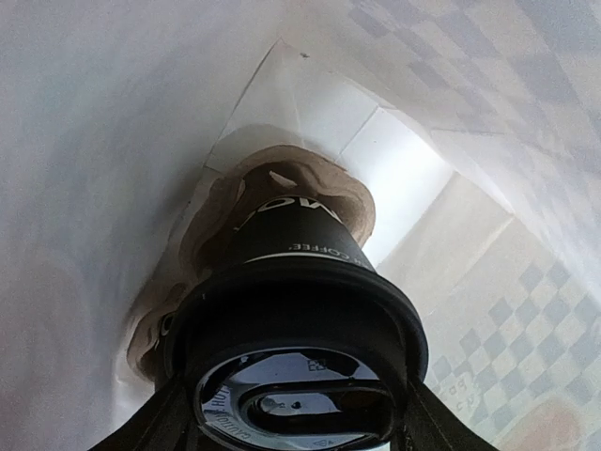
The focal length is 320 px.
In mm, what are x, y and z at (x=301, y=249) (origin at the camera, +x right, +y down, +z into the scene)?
(3, 7, 92)

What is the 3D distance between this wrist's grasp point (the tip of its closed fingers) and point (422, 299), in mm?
198

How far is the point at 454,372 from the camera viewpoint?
0.722ft

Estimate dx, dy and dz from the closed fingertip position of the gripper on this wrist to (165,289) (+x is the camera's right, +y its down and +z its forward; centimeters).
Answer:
(-8.9, -0.7, 11.8)

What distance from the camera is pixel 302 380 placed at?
74mm

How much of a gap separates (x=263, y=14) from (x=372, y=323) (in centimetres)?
16.0

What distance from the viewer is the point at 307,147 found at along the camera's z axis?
0.22m

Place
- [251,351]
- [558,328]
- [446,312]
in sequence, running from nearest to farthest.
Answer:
[251,351] < [558,328] < [446,312]

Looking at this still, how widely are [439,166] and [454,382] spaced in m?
0.18

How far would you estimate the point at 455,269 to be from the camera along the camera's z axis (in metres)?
0.24

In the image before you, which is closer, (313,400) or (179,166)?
(313,400)

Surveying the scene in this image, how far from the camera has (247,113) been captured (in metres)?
0.18

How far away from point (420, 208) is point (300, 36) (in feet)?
0.56

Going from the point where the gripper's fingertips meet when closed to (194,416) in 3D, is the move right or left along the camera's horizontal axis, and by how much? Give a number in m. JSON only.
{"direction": "left", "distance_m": 0.028}

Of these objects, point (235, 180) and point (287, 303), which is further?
point (235, 180)

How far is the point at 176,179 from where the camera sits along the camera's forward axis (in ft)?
0.60

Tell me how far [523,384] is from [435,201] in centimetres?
16.9

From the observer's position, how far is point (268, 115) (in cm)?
19.1

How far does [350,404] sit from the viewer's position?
78 mm

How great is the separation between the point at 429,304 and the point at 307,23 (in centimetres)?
23.2

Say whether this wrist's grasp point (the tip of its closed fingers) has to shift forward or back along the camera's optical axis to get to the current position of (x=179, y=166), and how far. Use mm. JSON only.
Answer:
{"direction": "forward", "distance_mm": 85}

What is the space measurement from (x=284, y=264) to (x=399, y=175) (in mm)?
195

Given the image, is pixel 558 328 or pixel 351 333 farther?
pixel 558 328

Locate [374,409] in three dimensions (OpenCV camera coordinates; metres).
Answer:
(0.023, 0.050, 0.077)

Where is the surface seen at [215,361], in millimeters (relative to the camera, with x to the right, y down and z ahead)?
(-18, 32, 70)

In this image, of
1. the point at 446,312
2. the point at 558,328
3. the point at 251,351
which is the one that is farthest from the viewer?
the point at 446,312

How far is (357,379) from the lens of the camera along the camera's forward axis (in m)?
0.07
